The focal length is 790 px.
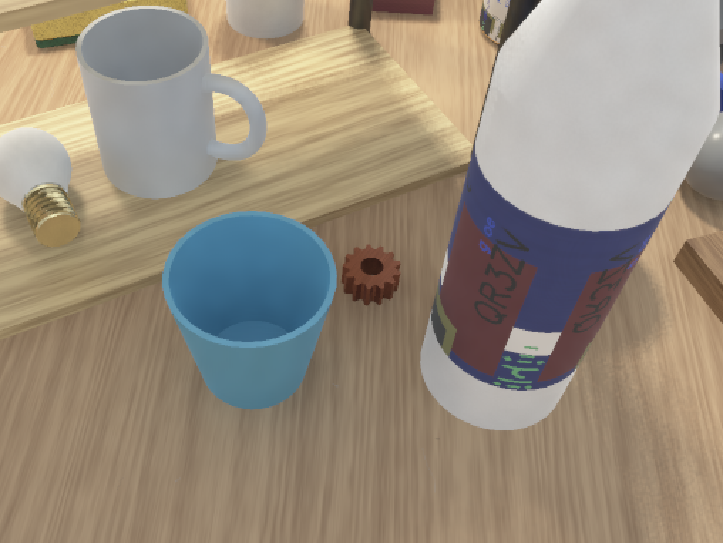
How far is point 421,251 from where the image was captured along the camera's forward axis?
476 millimetres

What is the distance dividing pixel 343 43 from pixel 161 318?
0.267 meters

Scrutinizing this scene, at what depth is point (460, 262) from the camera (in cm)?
34.0

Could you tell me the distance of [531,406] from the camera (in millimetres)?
389

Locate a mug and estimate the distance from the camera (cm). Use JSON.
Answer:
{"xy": [161, 114], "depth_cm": 42.8}

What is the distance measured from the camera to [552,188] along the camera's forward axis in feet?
0.912

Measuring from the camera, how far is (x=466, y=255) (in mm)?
334

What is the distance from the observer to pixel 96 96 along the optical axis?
42.4 centimetres

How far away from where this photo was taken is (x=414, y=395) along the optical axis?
413mm

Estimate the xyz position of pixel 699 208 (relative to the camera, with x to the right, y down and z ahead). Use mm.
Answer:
(210, -39, 516)

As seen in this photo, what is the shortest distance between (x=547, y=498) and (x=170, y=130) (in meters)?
0.276

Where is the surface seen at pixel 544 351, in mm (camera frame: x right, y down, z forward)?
(78, 35, 348)

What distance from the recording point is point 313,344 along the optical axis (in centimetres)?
37.2
